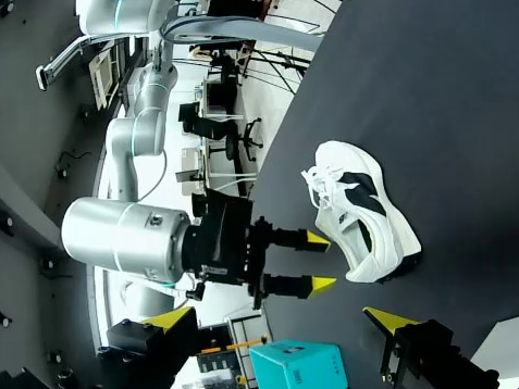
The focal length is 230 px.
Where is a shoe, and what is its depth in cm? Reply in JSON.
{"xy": [363, 213], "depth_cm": 31.4}
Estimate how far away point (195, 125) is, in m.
3.019
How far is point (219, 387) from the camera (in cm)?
223.9
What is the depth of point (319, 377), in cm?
46.4
